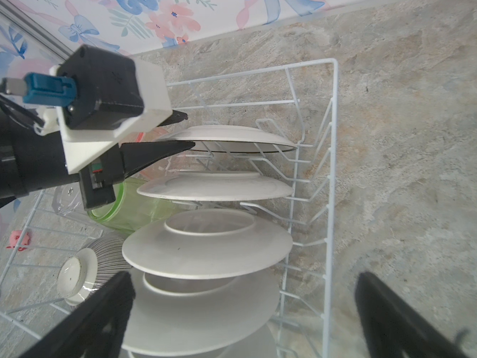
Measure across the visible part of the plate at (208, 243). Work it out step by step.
Physical size: about 16.3 cm
Edges: (122, 247), (291, 240)
Size in the image = sqrt((291 - 122)^2 + (247 - 240)^2) = 169 px
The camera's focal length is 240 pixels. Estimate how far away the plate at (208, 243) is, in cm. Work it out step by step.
Distance from the camera = focal length * physical size / size in the image = 240 * 16.3 / 169 = 23.1 cm
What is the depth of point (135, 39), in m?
0.658
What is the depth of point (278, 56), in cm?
45.0
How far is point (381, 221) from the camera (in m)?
0.277
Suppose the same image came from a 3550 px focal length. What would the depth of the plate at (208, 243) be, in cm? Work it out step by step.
Distance from the camera = focal length * physical size / size in the image = 3550 * 16.3 / 169 = 342.4 cm
